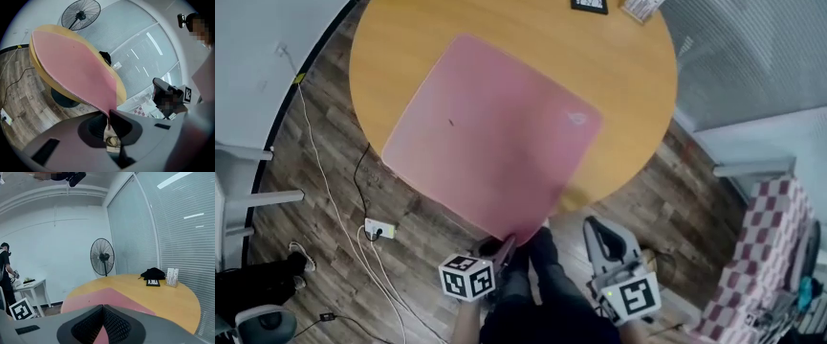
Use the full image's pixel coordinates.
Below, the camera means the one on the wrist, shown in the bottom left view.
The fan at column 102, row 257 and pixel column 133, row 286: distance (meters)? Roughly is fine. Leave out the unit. 1.0
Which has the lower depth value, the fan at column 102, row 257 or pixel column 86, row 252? fan at column 102, row 257
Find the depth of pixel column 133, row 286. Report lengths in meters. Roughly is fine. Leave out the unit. 0.5
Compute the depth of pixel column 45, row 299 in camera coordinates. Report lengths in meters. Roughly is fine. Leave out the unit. 1.2
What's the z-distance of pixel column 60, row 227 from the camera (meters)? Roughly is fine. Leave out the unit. 1.5
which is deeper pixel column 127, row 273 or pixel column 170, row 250 pixel column 127, row 273
